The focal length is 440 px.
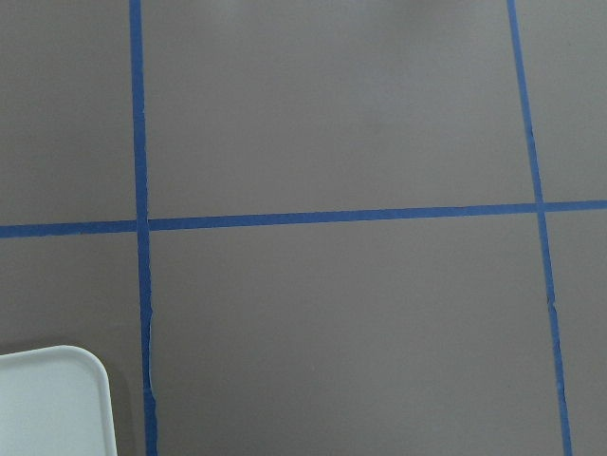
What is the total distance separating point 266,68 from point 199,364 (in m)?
0.275

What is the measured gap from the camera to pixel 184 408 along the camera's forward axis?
0.368 m

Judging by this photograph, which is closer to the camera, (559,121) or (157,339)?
(157,339)

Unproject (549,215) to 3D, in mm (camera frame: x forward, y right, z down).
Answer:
(470, 262, -17)

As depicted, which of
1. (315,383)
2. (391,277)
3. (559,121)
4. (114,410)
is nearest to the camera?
(114,410)

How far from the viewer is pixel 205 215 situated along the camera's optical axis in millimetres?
390

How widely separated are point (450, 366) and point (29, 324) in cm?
37.1

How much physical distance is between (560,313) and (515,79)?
0.837 ft

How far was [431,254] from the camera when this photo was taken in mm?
434

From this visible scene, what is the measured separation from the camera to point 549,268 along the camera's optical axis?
0.463 m

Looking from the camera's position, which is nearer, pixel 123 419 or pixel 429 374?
pixel 123 419

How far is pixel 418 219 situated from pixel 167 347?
26.0 centimetres

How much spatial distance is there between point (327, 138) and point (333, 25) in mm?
116

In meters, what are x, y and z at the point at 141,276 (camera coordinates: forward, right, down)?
(0.373, -0.137, 0.039)

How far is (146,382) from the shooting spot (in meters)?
0.364

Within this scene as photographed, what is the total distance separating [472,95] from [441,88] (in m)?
0.037

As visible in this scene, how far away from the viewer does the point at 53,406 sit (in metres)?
0.345

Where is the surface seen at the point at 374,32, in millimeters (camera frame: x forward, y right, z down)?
(447, 71, -200)

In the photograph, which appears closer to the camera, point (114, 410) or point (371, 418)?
point (114, 410)

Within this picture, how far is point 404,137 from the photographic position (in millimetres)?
442

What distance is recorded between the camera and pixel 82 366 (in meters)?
0.352

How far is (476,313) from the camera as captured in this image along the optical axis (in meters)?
0.438

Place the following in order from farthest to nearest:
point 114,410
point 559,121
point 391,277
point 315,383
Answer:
1. point 559,121
2. point 391,277
3. point 315,383
4. point 114,410
